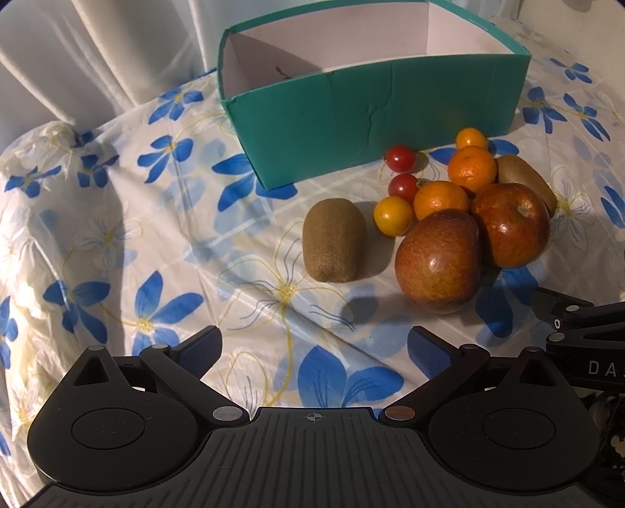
Quick sanity check: the open teal box @ (x=375, y=113) more than 10 cm out from the camera? -> Yep
With the surface at (x=488, y=286) as zero, what's the depth of the surface at (x=185, y=215)? Tell me briefly. -> By about 8.0 cm.
What distance is the surface at (x=155, y=116) from the camera at? Tell me briefly. -> Close to 37.0 cm.
What's the depth of the surface at (x=297, y=479) in this frame? Tell me briefly. -> About 4.0 cm from the camera.
Between the surface at (x=488, y=286) and the open teal box @ (x=375, y=113), how far is it? Tell me briefly. -> 16.0 cm or so.
Determine whether the surface at (x=173, y=95) is located at a distance greater than 90 cm from the camera. -> Nope
